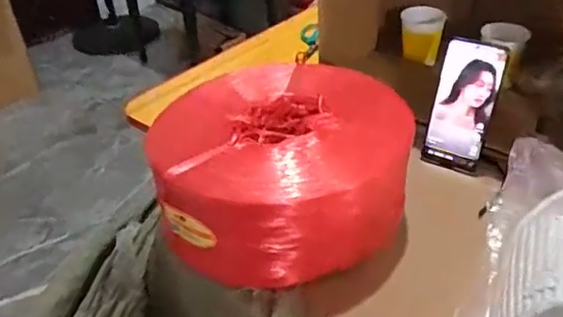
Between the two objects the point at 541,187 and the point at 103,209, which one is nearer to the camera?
the point at 541,187

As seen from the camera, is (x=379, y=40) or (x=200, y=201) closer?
(x=200, y=201)

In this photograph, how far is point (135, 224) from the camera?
0.736 metres

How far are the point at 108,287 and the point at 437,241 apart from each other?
0.446 metres

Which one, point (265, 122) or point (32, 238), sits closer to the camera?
point (265, 122)

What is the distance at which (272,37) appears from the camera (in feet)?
3.722

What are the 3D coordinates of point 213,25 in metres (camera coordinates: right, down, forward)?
(-0.285, -0.554, 2.343)

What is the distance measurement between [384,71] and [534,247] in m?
0.680

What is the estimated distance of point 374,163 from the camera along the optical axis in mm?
560

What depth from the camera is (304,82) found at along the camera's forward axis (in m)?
0.666

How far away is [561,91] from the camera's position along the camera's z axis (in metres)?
0.802

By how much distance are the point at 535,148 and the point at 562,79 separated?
0.415 meters

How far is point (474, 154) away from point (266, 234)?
0.318 meters

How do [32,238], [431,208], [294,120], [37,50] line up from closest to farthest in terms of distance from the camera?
[294,120]
[431,208]
[32,238]
[37,50]

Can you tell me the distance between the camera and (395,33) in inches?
39.50

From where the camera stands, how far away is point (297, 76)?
67.9cm

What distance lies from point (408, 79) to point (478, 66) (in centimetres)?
33.7

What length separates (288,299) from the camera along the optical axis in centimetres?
56.7

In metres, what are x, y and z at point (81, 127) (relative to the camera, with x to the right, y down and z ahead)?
(-0.801, -0.123, 2.265)

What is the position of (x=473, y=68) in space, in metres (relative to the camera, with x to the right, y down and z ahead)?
(0.243, -0.114, 0.709)

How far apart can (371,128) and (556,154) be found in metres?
0.178

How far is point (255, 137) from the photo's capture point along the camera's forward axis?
626mm

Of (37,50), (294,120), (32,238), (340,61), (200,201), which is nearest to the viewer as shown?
(200,201)
